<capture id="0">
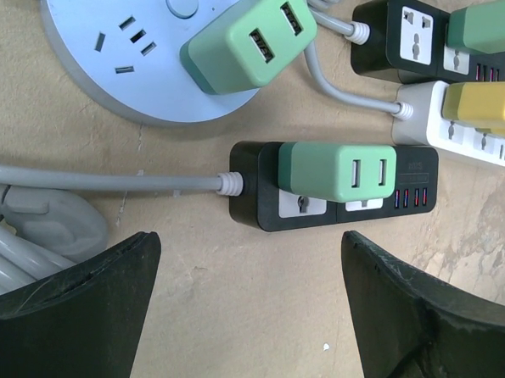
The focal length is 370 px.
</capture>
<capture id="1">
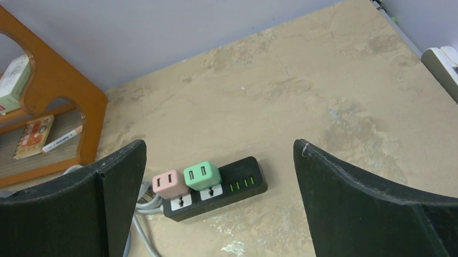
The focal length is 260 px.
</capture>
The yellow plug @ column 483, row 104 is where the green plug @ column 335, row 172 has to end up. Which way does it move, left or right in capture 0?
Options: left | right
right
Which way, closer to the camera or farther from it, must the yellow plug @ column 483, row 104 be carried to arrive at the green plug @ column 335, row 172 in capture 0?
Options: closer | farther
closer
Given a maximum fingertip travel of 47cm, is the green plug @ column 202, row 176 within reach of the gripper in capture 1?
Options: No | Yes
Yes
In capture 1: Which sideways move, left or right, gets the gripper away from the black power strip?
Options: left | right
left
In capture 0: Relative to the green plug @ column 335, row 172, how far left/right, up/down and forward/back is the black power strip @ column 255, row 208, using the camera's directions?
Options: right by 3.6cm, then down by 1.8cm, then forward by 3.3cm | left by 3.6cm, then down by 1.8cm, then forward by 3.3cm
left by 3.6cm, then down by 1.8cm, then forward by 3.3cm
